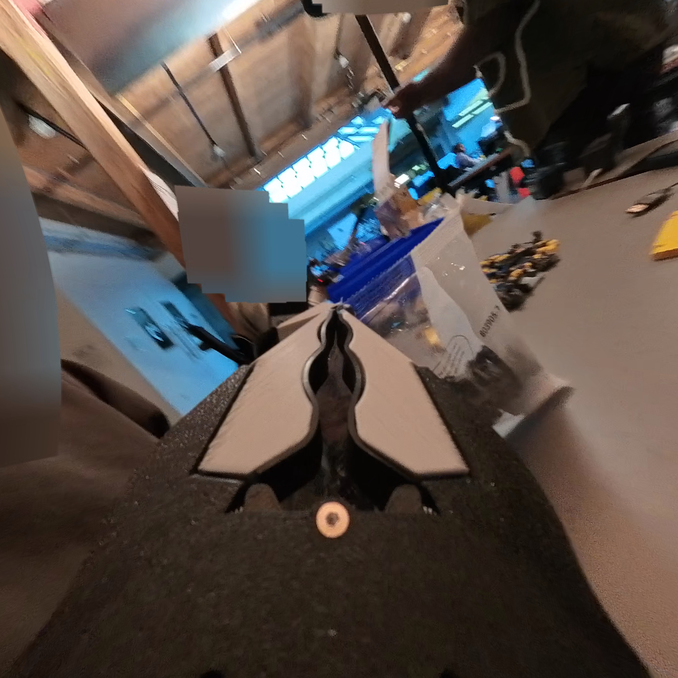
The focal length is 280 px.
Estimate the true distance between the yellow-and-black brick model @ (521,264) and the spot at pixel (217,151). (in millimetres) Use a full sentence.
Going straight from the yellow-and-black brick model @ (521,264) to the spot at pixel (217,151) covers 5641 millimetres.

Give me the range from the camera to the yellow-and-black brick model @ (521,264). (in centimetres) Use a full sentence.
The depth of the yellow-and-black brick model @ (521,264) is 41.0 centimetres.

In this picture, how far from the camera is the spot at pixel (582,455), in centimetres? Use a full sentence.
From where the picture was taken, the spot at pixel (582,455) is about 16.3 centimetres away.

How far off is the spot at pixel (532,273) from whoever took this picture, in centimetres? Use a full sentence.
From the viewpoint of this photo, the spot at pixel (532,273) is 36.7 centimetres away.

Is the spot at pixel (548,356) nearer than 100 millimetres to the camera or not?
No.

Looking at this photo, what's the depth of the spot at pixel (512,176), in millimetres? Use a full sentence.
The spot at pixel (512,176) appears at a camera distance of 3321 millimetres.

